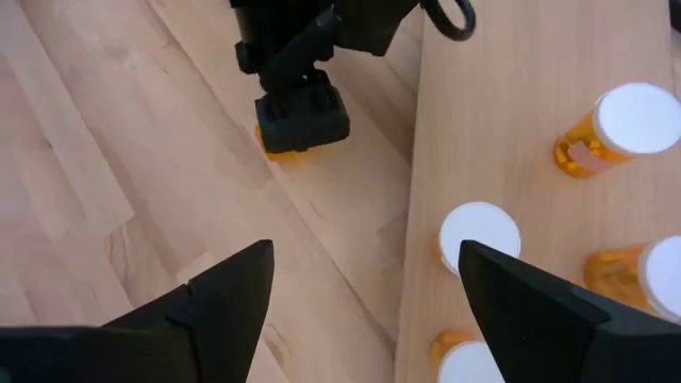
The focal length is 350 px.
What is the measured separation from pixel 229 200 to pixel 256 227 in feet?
0.133

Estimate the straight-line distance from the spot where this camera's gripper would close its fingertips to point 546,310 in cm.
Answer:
5.2

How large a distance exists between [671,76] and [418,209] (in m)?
0.226

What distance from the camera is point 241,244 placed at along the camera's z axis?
1.086ft

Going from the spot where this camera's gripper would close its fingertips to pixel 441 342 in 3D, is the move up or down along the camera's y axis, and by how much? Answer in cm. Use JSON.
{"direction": "down", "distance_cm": 8.6}

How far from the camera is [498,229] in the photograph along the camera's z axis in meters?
0.197

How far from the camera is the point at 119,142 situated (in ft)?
1.230

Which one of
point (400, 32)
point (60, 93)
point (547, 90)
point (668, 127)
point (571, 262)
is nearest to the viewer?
point (668, 127)

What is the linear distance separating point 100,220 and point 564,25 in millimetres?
477

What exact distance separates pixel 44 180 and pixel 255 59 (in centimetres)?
31.1

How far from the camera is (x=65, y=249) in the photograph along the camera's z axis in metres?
0.354

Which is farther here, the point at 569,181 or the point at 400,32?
the point at 400,32

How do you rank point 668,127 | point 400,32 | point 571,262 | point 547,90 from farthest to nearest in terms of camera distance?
point 400,32 → point 547,90 → point 571,262 → point 668,127

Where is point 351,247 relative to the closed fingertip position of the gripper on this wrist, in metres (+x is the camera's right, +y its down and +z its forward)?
(0.003, 0.031, 0.208)

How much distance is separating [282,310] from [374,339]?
0.085 metres

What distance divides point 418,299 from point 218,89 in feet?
0.966

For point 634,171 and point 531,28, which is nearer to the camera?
point 634,171

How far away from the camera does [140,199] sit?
14.01 inches

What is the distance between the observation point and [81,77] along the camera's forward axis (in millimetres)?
402

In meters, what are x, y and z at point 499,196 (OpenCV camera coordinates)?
(0.126, 0.002, 0.265)

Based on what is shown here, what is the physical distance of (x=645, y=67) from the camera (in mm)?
273

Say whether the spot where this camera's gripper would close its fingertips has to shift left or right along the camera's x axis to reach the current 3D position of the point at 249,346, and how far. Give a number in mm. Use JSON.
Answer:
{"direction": "left", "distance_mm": 32}

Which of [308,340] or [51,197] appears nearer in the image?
[308,340]

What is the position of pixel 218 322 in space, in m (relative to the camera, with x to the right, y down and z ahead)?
(-0.023, 0.025, 0.067)

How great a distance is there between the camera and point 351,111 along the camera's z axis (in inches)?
13.69

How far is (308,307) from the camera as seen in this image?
1.015 ft

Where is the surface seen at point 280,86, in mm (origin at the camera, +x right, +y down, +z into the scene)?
(-38, -72, 230)
